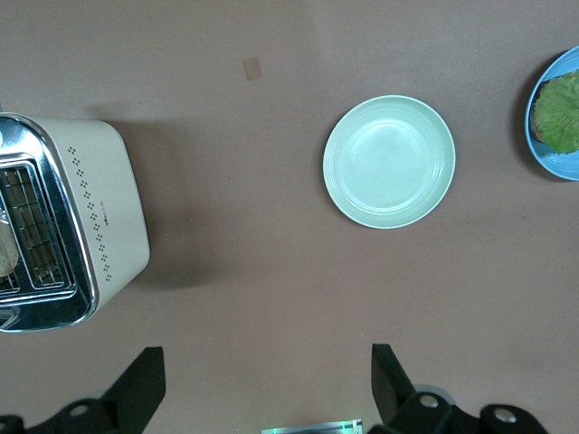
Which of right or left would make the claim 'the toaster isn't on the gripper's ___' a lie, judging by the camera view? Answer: left
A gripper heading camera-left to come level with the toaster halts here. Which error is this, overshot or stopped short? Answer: stopped short
